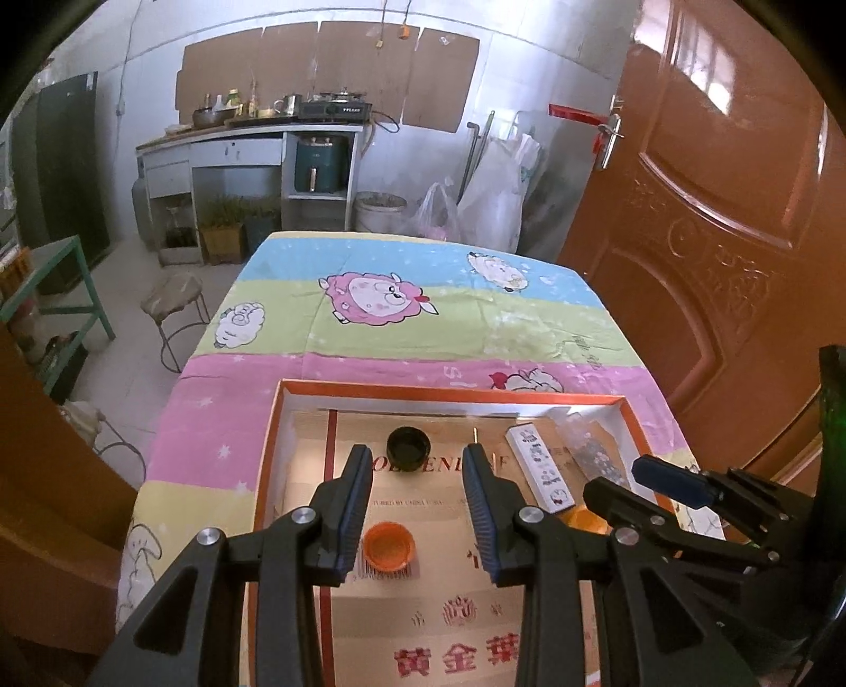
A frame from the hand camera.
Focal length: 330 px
Is the black cap located at x=407, y=444 too wide to go between the gripper's fingers at their full opening of 5.1 centimeters? Yes or no?
No.
To reach the stool located at x=172, y=296, does the orange cap located at x=388, y=545 need to go left or right, judging by the image?
Left.
quick one: does the orange cap located at x=388, y=545 move right or left to get to the white box located at x=540, y=467?
Right.
Left or right: which way does the stool located at x=172, y=296 travel to reach the black cap located at x=407, y=444 in this shot?
Right.
If the stool located at x=172, y=296 stays put, does the black cap located at x=407, y=444 need a nudge closer to the camera or farther from the camera to meet it?
Farther.
If the stool located at x=172, y=296 were pushed to the white box located at x=540, y=467, would it move closer to the viewer or farther from the viewer?
Closer.
